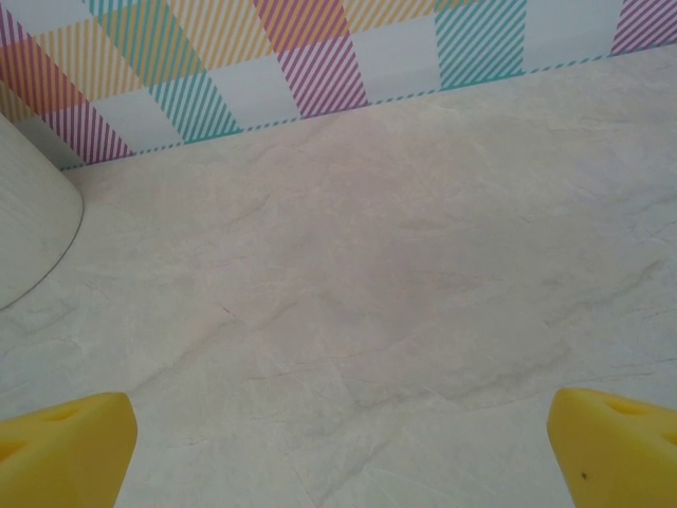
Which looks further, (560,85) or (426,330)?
(560,85)

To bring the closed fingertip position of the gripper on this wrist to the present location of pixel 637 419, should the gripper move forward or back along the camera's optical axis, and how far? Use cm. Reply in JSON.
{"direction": "back", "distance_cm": 2.0}

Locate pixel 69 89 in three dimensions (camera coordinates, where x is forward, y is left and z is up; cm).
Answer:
(52.0, 33.4, 21.0)

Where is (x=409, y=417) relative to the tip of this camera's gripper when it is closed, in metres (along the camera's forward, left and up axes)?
(0.197, -0.052, -0.078)

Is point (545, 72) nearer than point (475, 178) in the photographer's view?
No

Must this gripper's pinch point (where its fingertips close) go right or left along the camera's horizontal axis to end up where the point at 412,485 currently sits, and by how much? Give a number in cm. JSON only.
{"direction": "right", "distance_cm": 4.9}

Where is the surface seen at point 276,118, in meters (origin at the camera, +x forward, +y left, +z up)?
(0.535, 0.073, 0.177)

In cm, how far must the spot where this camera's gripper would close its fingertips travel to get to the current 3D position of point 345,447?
22.2

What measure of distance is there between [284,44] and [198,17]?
0.304 feet

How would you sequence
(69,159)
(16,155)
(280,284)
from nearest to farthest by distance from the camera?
(280,284) < (16,155) < (69,159)

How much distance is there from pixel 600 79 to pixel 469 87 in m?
0.125

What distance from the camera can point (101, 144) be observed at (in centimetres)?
59.0

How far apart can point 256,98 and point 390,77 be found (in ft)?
0.545

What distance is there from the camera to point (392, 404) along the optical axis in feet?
0.977

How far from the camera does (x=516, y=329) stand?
0.988 feet

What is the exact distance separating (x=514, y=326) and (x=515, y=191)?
0.425 feet

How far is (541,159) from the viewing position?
37.7cm

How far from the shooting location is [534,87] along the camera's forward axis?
0.429 m

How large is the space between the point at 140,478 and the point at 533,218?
0.379 metres

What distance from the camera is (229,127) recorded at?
55.3cm

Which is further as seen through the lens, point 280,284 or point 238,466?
point 280,284

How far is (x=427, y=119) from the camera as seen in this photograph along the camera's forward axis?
17.63 inches

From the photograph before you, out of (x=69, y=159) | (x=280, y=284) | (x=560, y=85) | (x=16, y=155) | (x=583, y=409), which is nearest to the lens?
(x=583, y=409)

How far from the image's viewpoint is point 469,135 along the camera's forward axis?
41.8cm

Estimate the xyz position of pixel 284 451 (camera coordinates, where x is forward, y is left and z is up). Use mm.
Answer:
(301, 36, -143)

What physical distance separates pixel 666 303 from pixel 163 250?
0.451 meters

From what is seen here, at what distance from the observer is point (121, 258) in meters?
0.468
